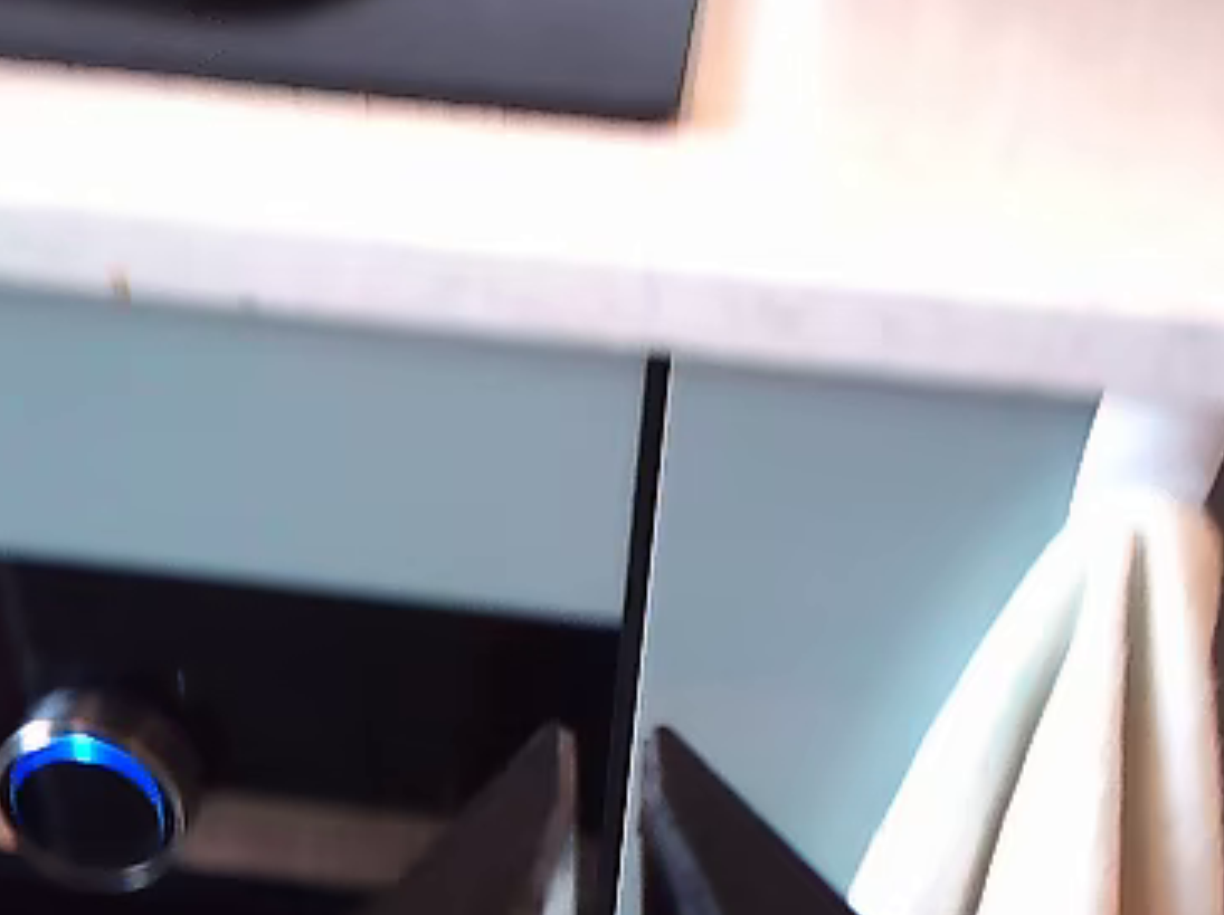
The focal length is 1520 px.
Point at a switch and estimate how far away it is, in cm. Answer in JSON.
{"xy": [95, 789], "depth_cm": 40.2}
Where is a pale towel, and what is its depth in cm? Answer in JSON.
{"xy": [1064, 789], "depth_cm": 32.8}
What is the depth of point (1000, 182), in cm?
34.5
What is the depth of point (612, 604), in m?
0.367
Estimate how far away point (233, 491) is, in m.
0.359
